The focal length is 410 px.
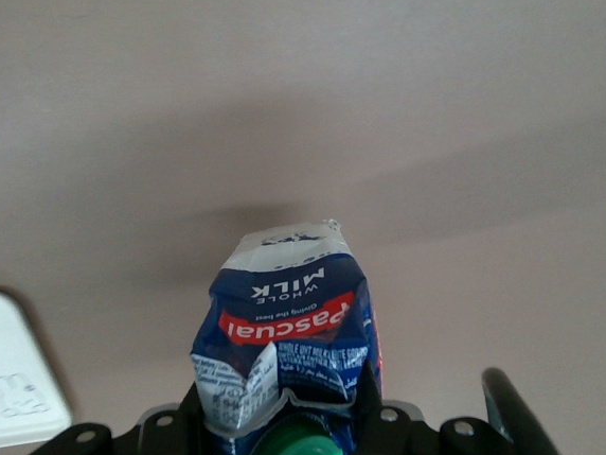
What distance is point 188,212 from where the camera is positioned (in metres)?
0.433

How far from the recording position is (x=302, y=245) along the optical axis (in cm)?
24.9

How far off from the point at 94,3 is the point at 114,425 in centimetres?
49.3

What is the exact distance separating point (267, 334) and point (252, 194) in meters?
0.282

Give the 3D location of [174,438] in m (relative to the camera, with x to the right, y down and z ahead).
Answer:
(-0.033, 0.055, 0.106)

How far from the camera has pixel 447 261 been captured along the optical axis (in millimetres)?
449

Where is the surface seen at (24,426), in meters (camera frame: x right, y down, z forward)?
(-0.358, 0.257, 0.532)

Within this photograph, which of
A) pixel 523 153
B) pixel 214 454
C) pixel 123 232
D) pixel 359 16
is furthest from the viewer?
pixel 123 232

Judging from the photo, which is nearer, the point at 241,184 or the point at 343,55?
the point at 343,55

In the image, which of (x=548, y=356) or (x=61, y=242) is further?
(x=548, y=356)

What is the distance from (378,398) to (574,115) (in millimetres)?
395

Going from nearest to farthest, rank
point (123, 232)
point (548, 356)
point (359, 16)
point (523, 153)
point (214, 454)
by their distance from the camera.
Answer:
1. point (214, 454)
2. point (359, 16)
3. point (523, 153)
4. point (123, 232)
5. point (548, 356)

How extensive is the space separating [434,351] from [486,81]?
12.20 inches

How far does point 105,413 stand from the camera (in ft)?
1.740

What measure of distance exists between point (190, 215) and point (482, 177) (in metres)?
0.306

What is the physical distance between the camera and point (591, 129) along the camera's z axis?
0.396 m

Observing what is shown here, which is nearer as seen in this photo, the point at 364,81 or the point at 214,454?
the point at 214,454

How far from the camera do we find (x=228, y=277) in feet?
0.714

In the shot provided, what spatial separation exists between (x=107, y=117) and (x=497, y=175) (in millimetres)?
392

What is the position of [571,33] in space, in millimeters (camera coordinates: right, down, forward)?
(246, -177, 365)

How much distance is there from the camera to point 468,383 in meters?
0.509

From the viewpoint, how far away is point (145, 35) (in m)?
0.372

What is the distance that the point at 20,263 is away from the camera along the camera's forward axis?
1.495ft
